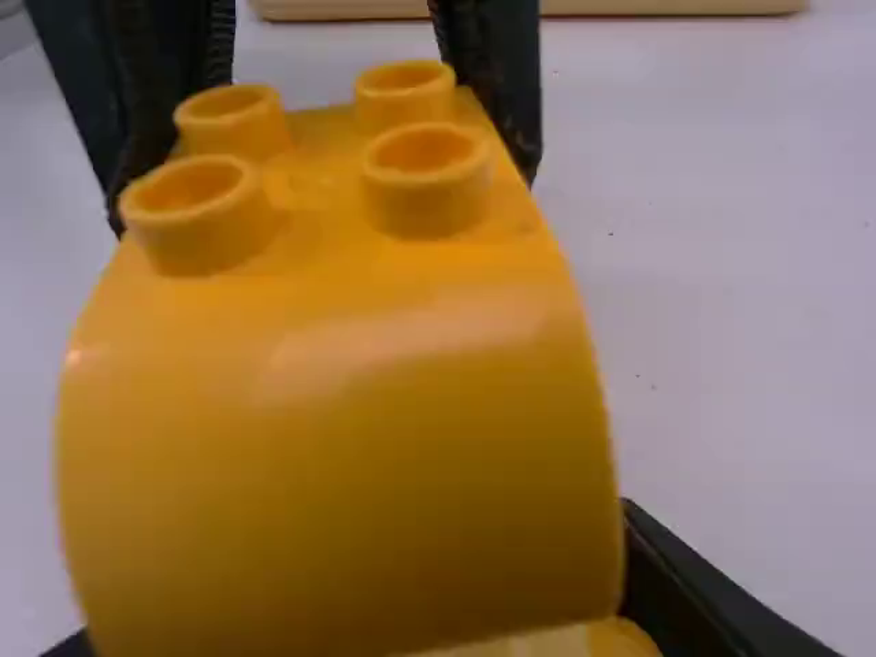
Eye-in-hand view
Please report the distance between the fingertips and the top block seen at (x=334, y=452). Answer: around 64 millimeters
